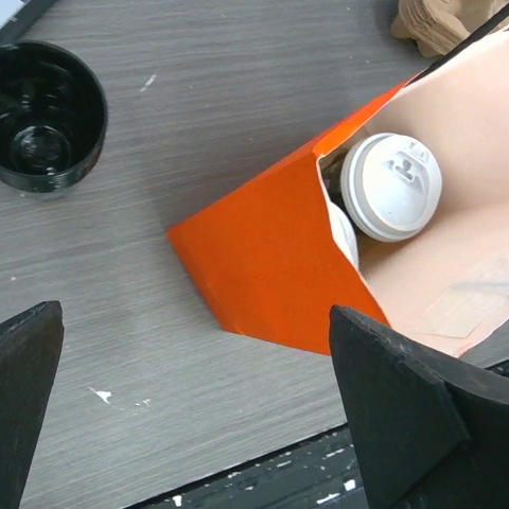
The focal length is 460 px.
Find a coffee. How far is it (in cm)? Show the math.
Pixel: (390, 186)
Endpoints: (390, 133), (390, 242)
Span in the image = 242 − 133 = 109 px
Actual span ≈ 8.7 cm
Distance from the camera = focal length × actual span / span in the image = 460 × 8.7 / 109 = 36.7 cm
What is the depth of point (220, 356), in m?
0.435
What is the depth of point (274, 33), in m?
0.485
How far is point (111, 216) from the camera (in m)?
0.418
